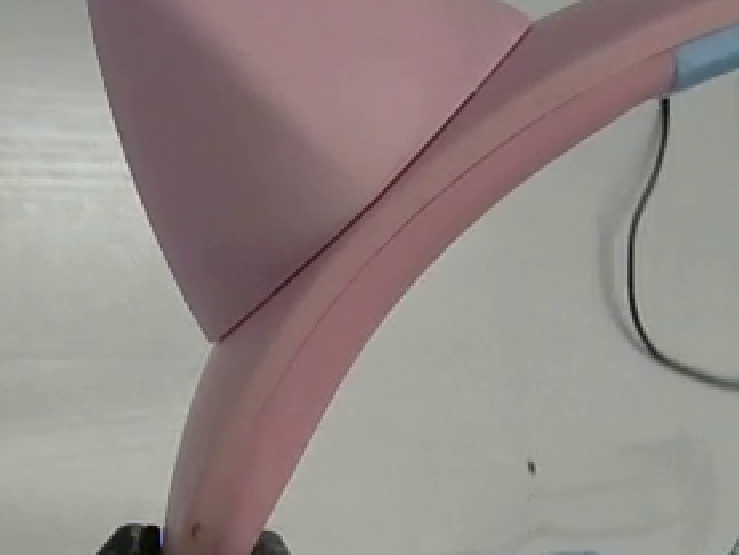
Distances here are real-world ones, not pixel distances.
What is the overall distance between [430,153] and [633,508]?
38.2 cm

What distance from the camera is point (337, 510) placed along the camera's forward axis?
39.2 cm

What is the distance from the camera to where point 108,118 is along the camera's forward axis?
14.50 inches

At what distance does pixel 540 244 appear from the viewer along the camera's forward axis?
0.451 metres

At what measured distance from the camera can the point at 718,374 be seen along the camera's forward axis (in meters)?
0.490

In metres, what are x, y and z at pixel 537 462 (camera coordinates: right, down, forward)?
(0.069, 0.077, 0.438)

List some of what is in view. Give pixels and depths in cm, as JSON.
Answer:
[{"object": "headband", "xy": [286, 369], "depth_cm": 11.2}]

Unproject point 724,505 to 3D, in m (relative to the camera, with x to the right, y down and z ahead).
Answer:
(0.160, 0.104, 0.483)

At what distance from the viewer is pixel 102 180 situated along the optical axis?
0.364 m

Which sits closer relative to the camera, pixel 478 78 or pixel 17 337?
pixel 478 78

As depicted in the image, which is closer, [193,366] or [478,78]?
[478,78]

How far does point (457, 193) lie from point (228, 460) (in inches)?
1.48

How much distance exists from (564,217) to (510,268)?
3.5cm

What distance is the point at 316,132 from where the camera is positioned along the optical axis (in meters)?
0.111

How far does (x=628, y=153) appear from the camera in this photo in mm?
479

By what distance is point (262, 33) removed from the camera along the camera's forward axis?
0.116 m

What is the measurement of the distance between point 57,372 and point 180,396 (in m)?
0.045

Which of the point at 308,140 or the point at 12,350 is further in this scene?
the point at 12,350
